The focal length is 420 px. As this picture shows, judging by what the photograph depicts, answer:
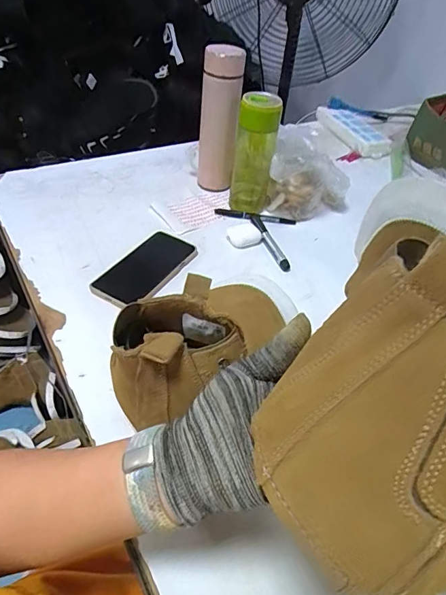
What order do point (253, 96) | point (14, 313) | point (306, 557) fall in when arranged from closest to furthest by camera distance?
1. point (306, 557)
2. point (253, 96)
3. point (14, 313)

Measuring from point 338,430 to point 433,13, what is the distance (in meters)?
1.437

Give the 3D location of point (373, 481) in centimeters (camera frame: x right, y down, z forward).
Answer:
(6.5, 8.0, 18.1)

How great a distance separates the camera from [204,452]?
25.4 centimetres

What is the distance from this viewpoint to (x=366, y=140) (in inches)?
38.86

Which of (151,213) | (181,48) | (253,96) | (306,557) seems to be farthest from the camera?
(181,48)

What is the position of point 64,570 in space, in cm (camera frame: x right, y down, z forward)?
(-17.4, 30.0, 45.4)

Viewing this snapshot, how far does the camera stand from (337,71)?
135.6cm

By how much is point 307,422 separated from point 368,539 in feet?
0.180

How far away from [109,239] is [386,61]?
1147 mm

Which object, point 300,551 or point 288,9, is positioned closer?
point 300,551

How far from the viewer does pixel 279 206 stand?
0.772 meters

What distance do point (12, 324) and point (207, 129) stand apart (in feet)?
2.836

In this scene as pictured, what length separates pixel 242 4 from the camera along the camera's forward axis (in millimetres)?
1298

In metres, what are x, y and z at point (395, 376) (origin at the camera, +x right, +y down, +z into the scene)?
(0.076, 0.035, 0.184)

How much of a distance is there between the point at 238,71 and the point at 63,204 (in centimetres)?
36.6

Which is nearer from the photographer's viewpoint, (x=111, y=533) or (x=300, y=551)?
(x=111, y=533)

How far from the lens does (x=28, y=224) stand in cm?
67.9

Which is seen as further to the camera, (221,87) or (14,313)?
(14,313)

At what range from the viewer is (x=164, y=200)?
0.760 metres

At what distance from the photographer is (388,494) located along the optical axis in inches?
6.98

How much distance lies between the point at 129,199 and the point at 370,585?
695mm

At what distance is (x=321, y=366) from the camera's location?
214 mm
